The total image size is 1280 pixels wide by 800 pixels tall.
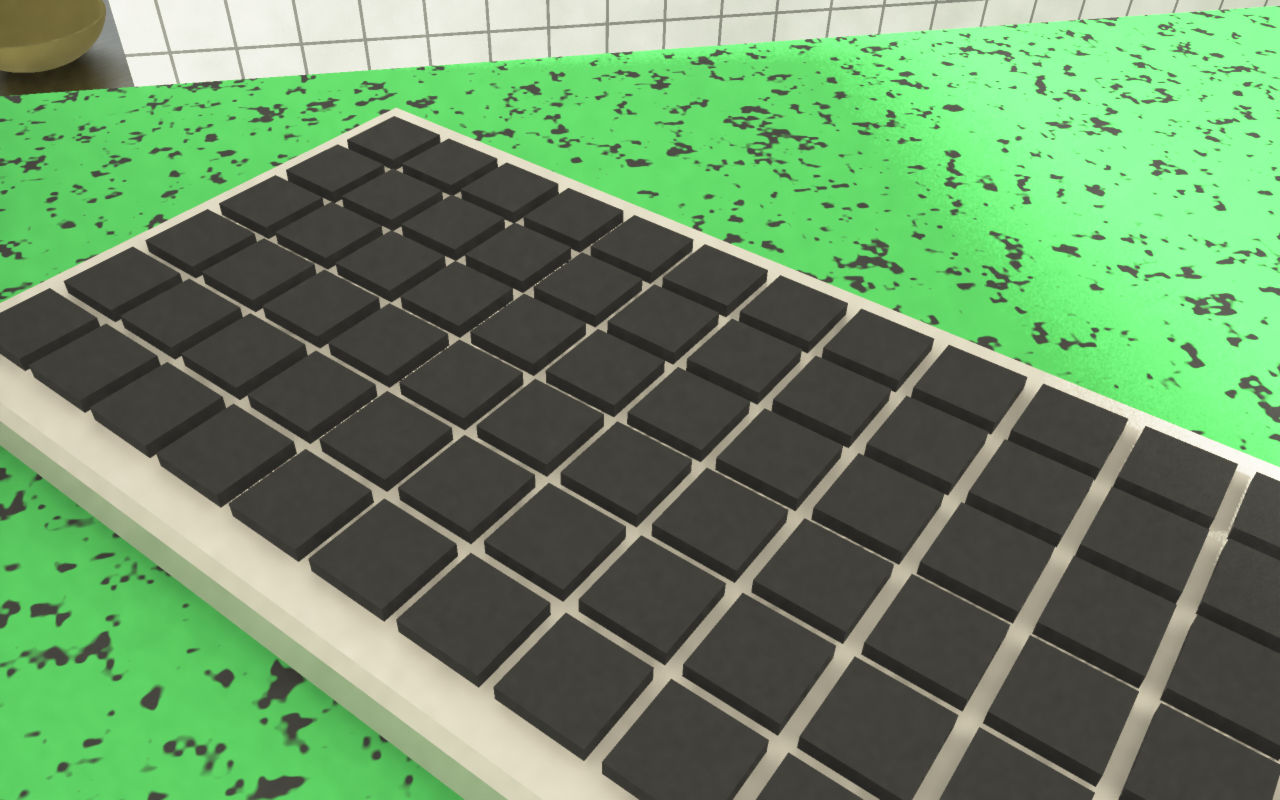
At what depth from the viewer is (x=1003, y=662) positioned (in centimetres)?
15.8

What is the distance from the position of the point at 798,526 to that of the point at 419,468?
0.214 ft

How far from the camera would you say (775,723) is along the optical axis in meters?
0.147

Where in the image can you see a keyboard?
(647,500)

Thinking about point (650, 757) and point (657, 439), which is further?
point (657, 439)

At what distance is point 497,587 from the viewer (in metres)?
0.162

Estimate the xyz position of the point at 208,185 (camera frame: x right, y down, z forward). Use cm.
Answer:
(-11.2, -5.6, 27.9)

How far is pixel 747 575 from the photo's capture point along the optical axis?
16.9 cm

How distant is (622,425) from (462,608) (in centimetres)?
4.7

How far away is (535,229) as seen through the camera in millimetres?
240

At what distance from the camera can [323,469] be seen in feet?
0.590

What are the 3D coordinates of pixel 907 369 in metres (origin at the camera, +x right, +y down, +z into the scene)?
(0.051, -0.006, 0.203)

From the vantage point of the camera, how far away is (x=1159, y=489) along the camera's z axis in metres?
0.181

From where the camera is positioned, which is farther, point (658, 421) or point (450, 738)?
point (658, 421)

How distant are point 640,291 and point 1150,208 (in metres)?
0.148

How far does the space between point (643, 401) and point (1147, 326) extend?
12.6cm

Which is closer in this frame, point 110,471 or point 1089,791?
point 1089,791

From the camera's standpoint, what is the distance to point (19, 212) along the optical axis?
0.267 m
